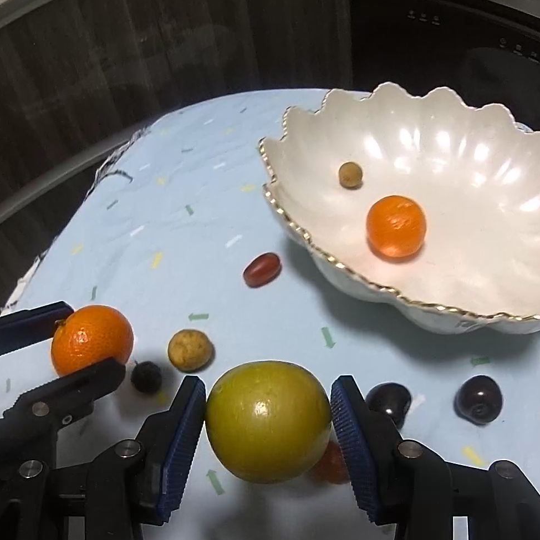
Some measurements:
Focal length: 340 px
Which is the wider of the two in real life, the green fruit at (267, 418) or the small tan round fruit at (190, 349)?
The green fruit.
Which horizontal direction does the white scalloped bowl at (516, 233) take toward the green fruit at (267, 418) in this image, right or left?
Left.
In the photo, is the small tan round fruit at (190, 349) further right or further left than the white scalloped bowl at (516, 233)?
Left.
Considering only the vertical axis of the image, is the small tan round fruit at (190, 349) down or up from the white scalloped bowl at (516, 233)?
Down.
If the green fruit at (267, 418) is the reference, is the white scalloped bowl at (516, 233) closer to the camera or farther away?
Farther.
